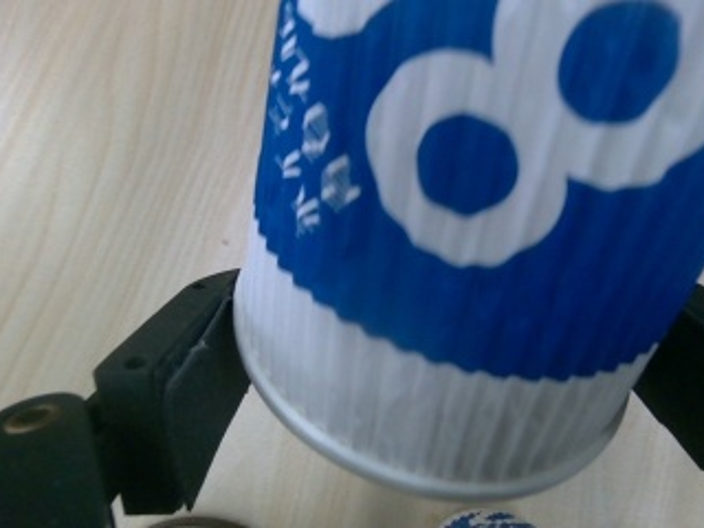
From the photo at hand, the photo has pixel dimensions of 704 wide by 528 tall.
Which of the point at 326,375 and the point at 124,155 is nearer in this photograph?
the point at 326,375

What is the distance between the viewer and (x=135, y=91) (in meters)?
0.263

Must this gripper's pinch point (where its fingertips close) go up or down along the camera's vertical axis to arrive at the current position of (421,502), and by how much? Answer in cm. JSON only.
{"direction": "down", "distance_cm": 9.9}

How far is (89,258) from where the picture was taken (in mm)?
243

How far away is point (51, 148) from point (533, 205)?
10.91 inches

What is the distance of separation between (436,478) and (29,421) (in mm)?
50

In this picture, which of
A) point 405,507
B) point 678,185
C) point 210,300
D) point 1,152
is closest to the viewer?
point 678,185

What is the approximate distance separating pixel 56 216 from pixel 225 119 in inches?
3.80

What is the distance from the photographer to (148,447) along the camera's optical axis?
0.218 feet

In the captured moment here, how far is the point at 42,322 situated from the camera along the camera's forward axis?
0.779 ft

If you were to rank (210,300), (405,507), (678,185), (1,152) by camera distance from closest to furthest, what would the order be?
(678,185) < (210,300) < (405,507) < (1,152)

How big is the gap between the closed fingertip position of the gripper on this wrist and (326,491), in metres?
0.142

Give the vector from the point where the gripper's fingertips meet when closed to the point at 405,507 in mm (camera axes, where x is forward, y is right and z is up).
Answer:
(98, 6, -101)

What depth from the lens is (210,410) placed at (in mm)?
77

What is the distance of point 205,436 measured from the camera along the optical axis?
0.249ft

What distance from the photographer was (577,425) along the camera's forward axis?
0.061 m

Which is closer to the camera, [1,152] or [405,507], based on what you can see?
[405,507]

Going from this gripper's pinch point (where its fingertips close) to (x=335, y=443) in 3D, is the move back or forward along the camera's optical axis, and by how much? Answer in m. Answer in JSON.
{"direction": "back", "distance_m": 0.047}

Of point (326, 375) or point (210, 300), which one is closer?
point (326, 375)

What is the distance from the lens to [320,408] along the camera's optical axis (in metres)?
0.064

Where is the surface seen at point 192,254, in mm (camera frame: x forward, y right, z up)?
(242, -78, 5)

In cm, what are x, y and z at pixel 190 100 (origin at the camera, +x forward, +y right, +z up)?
(26.1, -8.5, 8.7)

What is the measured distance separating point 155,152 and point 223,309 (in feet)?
0.660

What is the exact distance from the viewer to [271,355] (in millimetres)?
68

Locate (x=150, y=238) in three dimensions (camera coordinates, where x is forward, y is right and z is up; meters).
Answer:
(0.244, -0.099, 0.013)

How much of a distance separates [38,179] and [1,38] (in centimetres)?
8.8

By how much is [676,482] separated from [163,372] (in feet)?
0.784
